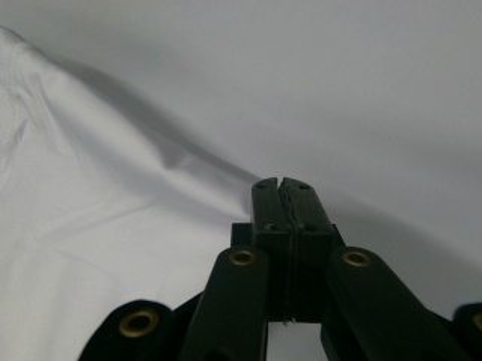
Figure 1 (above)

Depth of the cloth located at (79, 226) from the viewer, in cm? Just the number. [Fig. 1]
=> 17.0
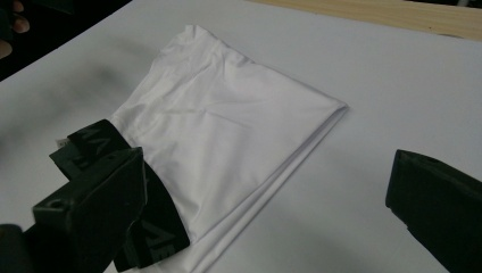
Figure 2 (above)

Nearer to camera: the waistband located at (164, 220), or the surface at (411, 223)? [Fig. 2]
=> surface at (411, 223)
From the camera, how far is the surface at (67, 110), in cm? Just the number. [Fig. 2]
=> 32.9
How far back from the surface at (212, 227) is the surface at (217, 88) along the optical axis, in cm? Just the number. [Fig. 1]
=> 6.3
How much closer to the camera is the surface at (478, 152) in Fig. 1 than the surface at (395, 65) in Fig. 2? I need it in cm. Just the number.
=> 10.8
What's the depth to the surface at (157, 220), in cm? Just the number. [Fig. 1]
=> 15.0
